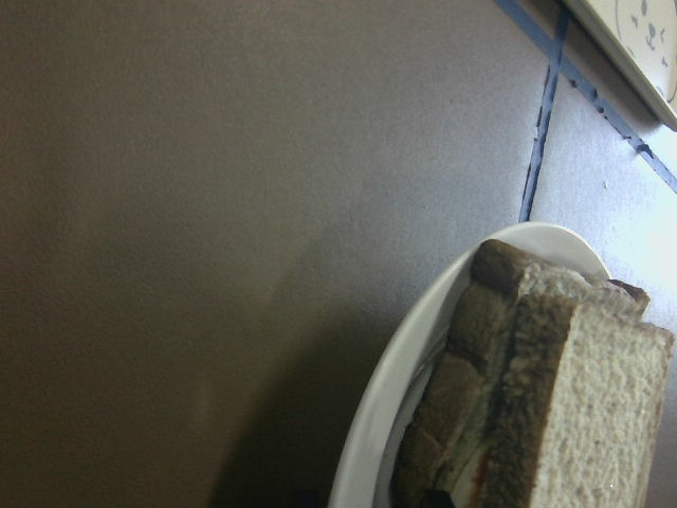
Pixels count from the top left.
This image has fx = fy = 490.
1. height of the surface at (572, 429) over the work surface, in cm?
5.9
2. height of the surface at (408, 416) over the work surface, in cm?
2.1
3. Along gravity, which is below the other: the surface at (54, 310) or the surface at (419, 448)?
surface at (54, 310)
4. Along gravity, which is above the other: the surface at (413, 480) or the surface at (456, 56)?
surface at (413, 480)
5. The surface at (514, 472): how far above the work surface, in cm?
5.3
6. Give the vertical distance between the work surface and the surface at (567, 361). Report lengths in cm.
5.9
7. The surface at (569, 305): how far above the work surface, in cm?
5.8
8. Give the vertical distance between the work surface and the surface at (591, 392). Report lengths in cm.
6.0
